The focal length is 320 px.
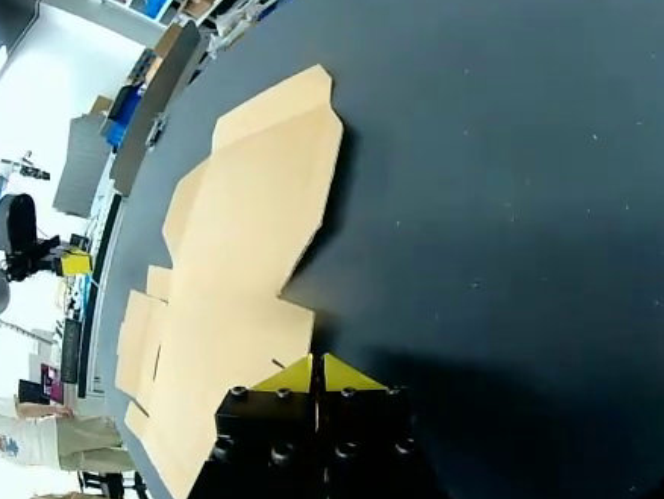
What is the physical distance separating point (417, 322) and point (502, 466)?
7.0 cm

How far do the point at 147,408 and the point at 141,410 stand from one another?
1.5 centimetres

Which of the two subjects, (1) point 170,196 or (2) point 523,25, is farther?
(1) point 170,196

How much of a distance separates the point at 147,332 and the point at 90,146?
3.018 meters

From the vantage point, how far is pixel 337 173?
0.186 meters

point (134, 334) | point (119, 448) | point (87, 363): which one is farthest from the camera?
point (119, 448)

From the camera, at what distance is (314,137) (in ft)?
0.695

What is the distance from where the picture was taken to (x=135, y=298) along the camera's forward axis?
343 mm

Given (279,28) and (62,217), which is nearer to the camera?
(279,28)

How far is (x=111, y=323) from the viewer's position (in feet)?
1.671

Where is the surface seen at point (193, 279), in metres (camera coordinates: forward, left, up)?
(0.278, 0.129, -0.029)

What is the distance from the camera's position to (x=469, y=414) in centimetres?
9.9

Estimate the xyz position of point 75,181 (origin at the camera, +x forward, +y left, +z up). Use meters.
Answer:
(2.220, 2.392, 0.635)

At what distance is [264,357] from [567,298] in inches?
6.33

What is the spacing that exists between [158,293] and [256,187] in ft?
0.651

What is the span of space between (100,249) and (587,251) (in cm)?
153.9

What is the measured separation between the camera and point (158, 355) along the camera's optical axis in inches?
11.90

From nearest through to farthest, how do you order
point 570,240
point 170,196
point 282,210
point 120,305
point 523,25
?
1. point 570,240
2. point 523,25
3. point 282,210
4. point 170,196
5. point 120,305

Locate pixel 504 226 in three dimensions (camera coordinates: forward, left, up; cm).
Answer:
(11.2, -6.7, 0.9)

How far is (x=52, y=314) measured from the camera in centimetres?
222.4

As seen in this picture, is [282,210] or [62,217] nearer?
[282,210]

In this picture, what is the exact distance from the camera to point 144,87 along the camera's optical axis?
185.0cm

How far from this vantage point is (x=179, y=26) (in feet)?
5.726
